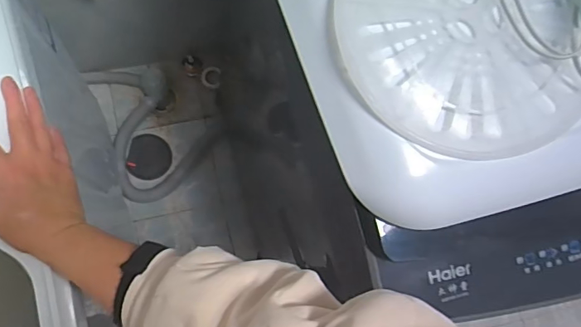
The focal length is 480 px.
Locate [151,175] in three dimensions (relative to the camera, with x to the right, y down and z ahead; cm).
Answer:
(-38.5, 3.2, 127.0)

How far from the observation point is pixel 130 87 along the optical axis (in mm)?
1259

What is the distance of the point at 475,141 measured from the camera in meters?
0.410

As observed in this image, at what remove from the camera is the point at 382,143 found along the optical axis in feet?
1.337

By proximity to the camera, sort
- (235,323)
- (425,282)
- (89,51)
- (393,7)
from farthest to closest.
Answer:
1. (89,51)
2. (425,282)
3. (393,7)
4. (235,323)

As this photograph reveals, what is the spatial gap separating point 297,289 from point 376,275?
159mm

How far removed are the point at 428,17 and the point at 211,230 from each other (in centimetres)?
95.3

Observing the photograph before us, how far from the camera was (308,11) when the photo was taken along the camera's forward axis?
1.371 feet

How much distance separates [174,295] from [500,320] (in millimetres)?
1271

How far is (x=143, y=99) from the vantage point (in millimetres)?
1248

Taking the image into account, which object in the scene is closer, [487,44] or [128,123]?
[487,44]

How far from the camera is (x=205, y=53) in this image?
129.1 cm

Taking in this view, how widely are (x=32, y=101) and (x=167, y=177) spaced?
2.687 feet

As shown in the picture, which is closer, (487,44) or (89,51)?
(487,44)

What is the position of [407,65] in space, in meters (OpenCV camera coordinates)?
(0.093, -0.080, 0.402)

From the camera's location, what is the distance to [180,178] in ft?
4.007

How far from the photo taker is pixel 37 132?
1.398ft

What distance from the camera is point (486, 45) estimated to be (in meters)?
0.417

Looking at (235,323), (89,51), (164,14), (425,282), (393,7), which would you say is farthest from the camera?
(89,51)

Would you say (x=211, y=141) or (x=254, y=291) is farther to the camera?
(x=211, y=141)

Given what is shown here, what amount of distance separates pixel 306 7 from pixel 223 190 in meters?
0.921

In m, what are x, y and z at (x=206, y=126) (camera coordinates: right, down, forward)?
(-0.237, -0.104, 1.305)

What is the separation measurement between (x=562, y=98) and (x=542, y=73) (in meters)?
0.026
